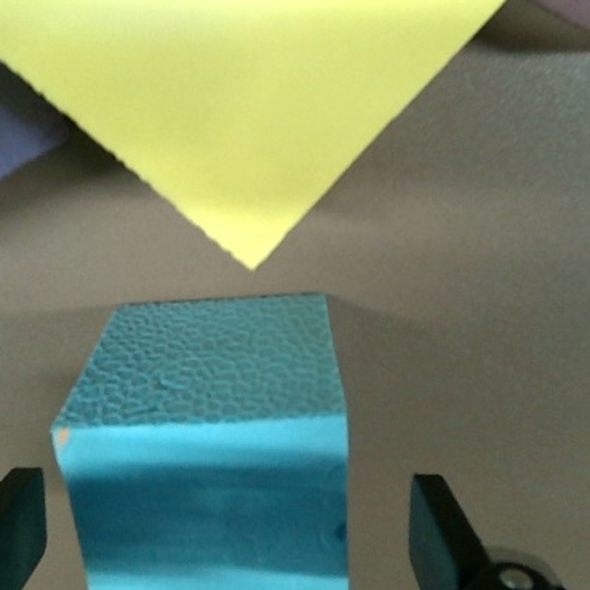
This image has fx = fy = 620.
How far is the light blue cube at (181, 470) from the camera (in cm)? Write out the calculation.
Actual size ≈ 5.8 cm
Endpoints: (60, 474), (348, 466)
Size in pixels = √((348 - 60)² + (474 - 466)²) = 288 px
Depth = focal length × actual size / size in pixels = 620 × 5.8 / 288 = 12.5 cm
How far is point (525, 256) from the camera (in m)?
0.172
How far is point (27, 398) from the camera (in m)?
0.187
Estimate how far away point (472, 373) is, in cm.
18.5
